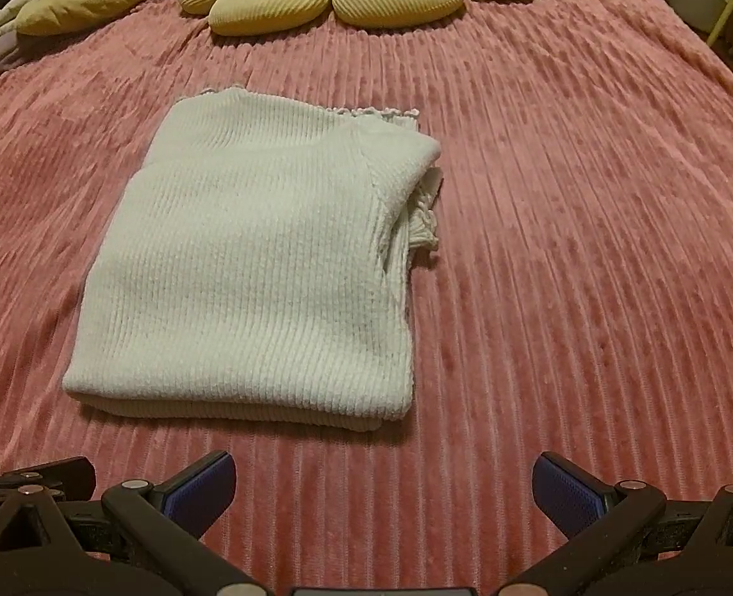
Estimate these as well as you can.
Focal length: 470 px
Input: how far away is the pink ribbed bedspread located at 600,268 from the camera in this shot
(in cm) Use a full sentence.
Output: The camera is separated from the pink ribbed bedspread located at 600,268 by 26.9 cm.
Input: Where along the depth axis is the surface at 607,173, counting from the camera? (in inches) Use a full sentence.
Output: From where the picture was taken, the surface at 607,173 is about 12.6 in away.
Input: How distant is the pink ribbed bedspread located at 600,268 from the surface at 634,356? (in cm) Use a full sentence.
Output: In the real scene, the surface at 634,356 and the pink ribbed bedspread located at 600,268 are separated by 6.2 cm, point to point.
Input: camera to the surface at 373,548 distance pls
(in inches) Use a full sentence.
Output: The z-distance from the camera to the surface at 373,548 is 7.9 in.
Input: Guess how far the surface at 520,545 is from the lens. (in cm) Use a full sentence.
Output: Along the camera's viewing axis, the surface at 520,545 is 19.1 cm out.
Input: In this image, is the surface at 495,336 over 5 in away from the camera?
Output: yes
